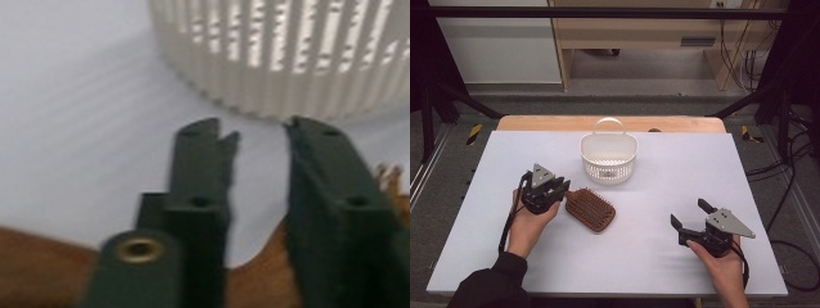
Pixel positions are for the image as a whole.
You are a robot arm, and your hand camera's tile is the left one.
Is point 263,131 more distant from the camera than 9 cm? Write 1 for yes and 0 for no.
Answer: 1
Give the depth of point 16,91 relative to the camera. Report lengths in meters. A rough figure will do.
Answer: 0.23 m.
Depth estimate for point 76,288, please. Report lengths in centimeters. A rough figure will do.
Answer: 16 cm.
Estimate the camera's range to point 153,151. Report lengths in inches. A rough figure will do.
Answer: 8 in.
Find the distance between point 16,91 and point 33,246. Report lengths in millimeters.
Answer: 88 mm.
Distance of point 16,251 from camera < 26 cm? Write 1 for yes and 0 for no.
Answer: 1
